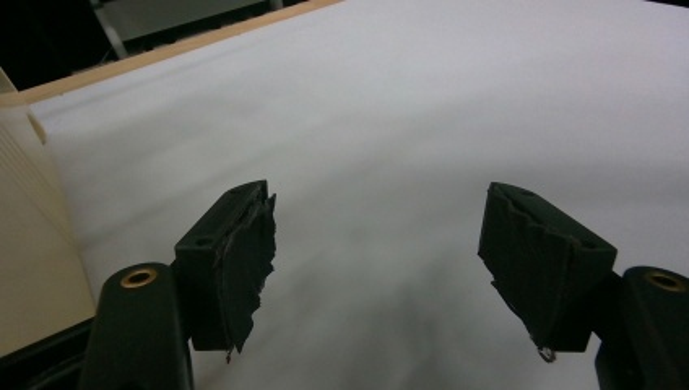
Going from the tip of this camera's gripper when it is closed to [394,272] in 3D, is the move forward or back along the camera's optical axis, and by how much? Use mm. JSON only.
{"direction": "forward", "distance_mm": 71}

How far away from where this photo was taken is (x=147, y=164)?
259mm

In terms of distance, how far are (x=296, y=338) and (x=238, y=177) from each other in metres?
0.124

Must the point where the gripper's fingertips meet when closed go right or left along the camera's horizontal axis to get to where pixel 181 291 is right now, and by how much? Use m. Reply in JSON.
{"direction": "left", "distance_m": 0.044}

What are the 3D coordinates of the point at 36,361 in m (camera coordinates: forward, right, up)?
(0.062, -0.054, -0.030)

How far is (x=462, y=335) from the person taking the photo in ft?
0.516

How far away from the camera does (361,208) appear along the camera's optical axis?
216 mm

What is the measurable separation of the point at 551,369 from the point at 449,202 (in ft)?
0.329

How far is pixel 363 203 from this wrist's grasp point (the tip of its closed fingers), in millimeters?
106

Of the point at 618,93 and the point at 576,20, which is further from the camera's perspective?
the point at 576,20

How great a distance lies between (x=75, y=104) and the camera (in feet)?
1.094

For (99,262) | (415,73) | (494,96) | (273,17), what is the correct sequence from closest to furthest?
(99,262), (494,96), (415,73), (273,17)

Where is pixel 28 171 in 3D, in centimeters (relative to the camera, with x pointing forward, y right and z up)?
(19.8, -17.8, 1.3)

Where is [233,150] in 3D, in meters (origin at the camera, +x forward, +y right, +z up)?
(0.266, -0.083, 0.033)

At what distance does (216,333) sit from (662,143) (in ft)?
1.003

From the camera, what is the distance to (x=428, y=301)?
0.170 m

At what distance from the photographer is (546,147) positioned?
246 mm

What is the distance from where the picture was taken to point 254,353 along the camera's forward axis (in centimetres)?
15.8

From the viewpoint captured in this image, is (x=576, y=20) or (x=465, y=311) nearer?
(x=465, y=311)

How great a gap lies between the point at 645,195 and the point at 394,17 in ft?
1.123

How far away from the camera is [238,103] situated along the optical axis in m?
0.315

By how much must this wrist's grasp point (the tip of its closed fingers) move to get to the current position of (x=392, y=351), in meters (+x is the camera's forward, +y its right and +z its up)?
(0.042, 0.011, -0.063)

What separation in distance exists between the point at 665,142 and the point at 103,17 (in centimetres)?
160.9

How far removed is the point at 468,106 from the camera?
0.288 meters

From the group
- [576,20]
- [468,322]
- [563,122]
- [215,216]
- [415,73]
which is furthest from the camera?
[576,20]

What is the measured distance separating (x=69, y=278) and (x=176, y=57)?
0.998 feet

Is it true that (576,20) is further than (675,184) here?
Yes
